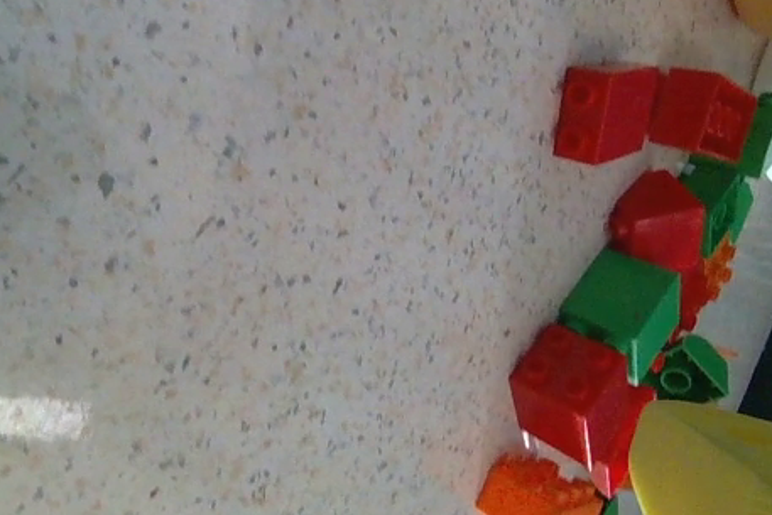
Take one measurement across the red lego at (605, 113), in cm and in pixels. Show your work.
Actual size ≈ 3.2 cm
Endpoints: (597, 162), (614, 65)
Size in the image = √((614 - 597)² + (162 - 65)²) = 98 px
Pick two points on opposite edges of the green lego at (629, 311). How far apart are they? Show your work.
Actual size ≈ 4.3 cm
Endpoints: (580, 278), (668, 337)
Size in the image = √((668 - 580)² + (337 - 278)²) = 106 px
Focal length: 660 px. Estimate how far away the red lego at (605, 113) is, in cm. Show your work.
Distance = focal length · actual size / size in the image = 660 · 3.2 / 98 = 21.6 cm
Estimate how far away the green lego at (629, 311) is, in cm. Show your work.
Distance = focal length · actual size / size in the image = 660 · 4.3 / 106 = 26.8 cm
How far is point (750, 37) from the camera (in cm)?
34.2
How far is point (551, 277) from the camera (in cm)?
25.6
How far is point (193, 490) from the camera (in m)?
0.15
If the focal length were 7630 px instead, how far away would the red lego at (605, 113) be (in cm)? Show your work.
Distance = focal length · actual size / size in the image = 7630 · 3.2 / 98 = 249.1 cm
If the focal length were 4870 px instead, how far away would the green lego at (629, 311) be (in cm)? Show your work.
Distance = focal length · actual size / size in the image = 4870 · 4.3 / 106 = 197.6 cm
